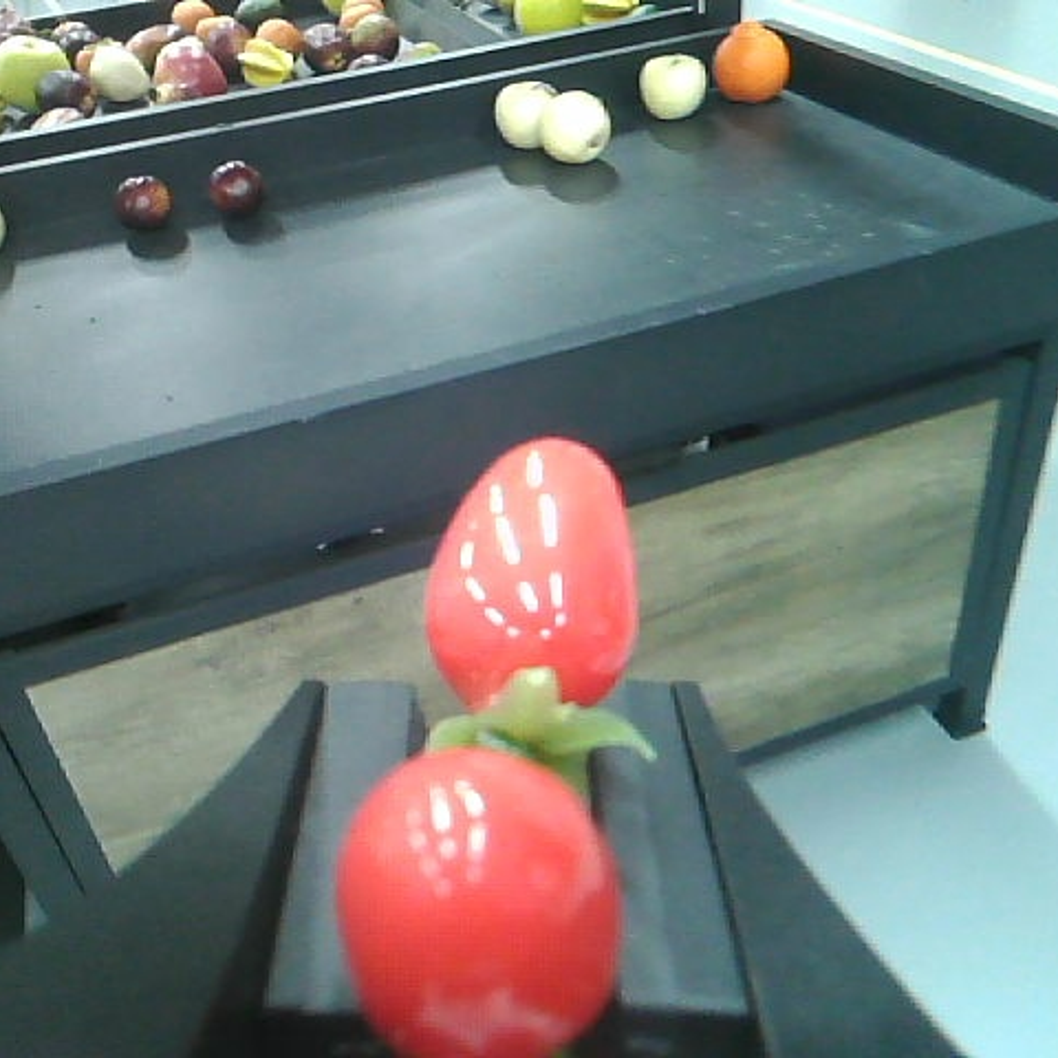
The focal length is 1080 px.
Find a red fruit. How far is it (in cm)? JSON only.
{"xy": [474, 876], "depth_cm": 7.2}
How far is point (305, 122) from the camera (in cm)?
134.2
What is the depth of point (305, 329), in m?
1.01
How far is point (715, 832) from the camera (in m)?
0.09
